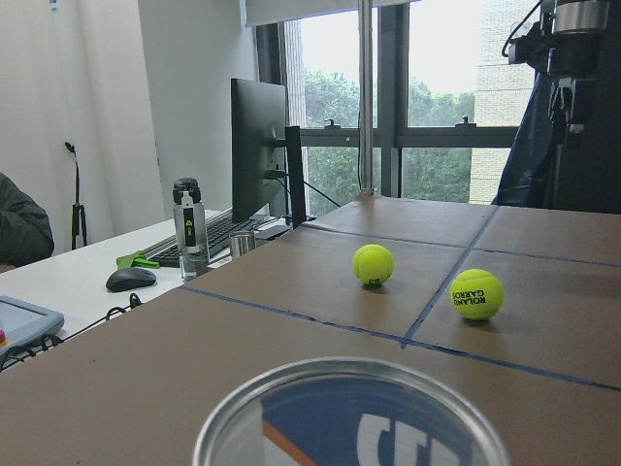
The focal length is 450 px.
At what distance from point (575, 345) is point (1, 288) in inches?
46.45

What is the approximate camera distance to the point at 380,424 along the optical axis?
0.43 m

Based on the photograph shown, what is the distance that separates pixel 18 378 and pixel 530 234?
955mm

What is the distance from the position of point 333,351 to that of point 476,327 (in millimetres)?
198

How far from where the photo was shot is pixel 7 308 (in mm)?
889

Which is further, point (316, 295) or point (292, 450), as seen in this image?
point (316, 295)

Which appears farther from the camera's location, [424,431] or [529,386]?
[529,386]

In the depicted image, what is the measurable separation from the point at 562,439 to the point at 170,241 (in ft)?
3.87

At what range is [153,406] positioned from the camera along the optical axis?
465 mm

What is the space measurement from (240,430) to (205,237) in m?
0.69

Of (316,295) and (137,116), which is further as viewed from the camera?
(137,116)

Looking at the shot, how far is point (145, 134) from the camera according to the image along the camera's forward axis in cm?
243.9

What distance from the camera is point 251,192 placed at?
1122 mm

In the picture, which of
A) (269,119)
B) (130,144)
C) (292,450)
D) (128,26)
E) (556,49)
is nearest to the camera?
(292,450)

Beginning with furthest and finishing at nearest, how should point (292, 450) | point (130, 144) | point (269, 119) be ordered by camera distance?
1. point (130, 144)
2. point (269, 119)
3. point (292, 450)

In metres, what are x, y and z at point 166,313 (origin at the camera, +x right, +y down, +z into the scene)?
(-0.217, 0.116, 0.678)

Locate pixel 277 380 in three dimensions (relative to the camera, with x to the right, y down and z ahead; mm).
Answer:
(-37, 160, 502)

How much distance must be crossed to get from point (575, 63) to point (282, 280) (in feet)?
1.82

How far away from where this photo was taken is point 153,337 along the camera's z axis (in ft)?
1.99

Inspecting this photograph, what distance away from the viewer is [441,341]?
1.864 feet

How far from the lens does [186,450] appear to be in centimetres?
40.3

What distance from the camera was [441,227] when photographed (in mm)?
1066

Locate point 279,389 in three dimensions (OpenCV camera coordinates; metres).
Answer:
(-0.033, 0.165, 0.484)
